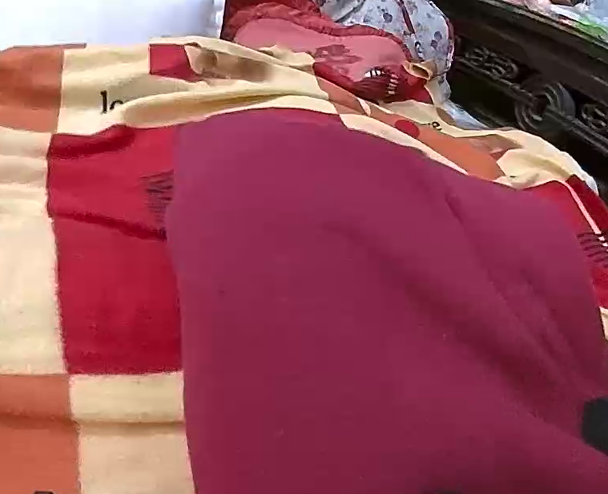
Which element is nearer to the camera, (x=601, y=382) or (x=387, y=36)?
(x=601, y=382)

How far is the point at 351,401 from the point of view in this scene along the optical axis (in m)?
0.118

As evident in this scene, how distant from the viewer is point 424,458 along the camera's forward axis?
0.113 metres

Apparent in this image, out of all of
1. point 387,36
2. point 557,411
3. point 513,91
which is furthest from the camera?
point 513,91

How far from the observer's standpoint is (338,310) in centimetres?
13.5

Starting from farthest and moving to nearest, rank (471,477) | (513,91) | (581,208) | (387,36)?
(513,91) > (387,36) > (581,208) > (471,477)

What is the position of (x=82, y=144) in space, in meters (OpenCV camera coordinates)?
(-0.167, -0.087, 0.354)

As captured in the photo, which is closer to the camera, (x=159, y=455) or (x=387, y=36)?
(x=159, y=455)

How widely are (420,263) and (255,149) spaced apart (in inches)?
3.15

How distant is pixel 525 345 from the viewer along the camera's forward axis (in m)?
0.143

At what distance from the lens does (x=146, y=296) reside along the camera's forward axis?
0.665ft

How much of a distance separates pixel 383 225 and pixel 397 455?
0.246ft

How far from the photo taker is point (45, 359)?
0.169 m

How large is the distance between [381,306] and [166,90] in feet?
1.175

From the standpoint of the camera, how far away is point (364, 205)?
0.167 metres

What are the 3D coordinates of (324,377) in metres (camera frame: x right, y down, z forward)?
(0.005, 0.033, 0.122)

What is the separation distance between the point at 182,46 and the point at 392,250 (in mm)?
384

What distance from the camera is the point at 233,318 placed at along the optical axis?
0.137 m

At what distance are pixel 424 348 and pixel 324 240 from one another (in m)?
0.044

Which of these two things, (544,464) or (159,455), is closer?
(544,464)

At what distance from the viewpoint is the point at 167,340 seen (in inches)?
7.49

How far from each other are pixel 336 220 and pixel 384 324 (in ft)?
0.131

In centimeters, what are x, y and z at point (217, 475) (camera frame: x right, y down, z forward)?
(-2.2, 5.9, 11.7)
